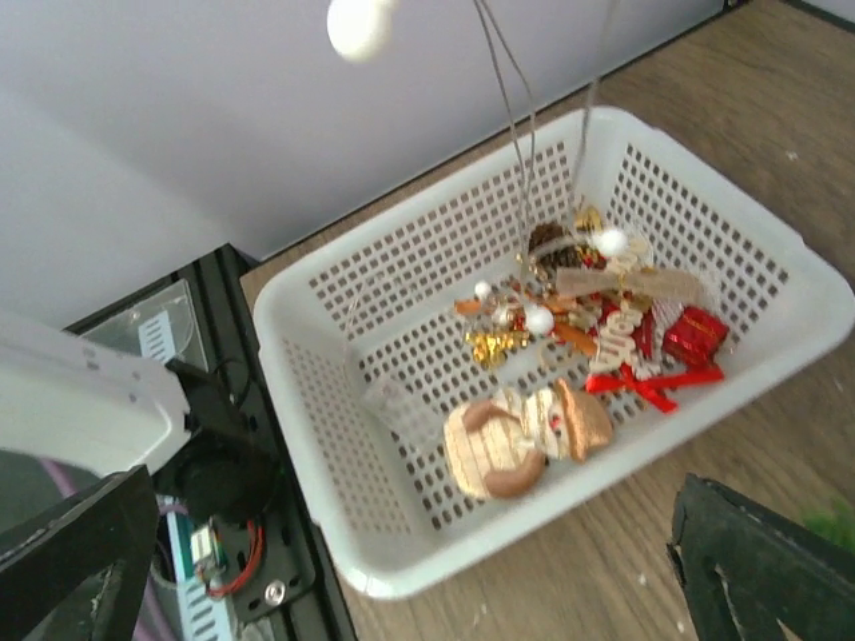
Query: Which lateral side of the white basket at (398, 526), as seen in the photo, are the fingertips on?
Result: Right.
Query: one word, left or right: which side of the white basket at (398, 526) is the red gift box at (696, 337) on in the picture?
Result: Right.
Query: Relative to the photo, should the red gift box at (696, 337) be pushed down or up so it arrives at the white basket at (398, 526)?
Result: Down.
